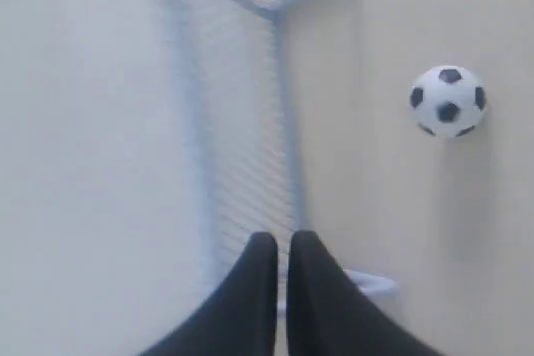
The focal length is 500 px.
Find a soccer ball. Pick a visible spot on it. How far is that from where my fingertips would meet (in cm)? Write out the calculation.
Where the fingertips would meet: at (291, 292), depth ~ 12.0 cm
Soccer ball: at (446, 96), depth ~ 26.2 cm
Forward = object depth - fingertip depth = 26.2 - 12.0 = 14.2 cm
Right of the fingertips ~ 8.3 cm
Down from the fingertips ~ -6.5 cm
Total distance = sqrt(forward**2 + right**2 + down**2) = sqrt(14.2**2 + 8.3**2 + (-6.5)**2) = 17.7 cm
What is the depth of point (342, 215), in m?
0.334
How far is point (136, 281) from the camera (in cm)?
35.0
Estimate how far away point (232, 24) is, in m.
0.356
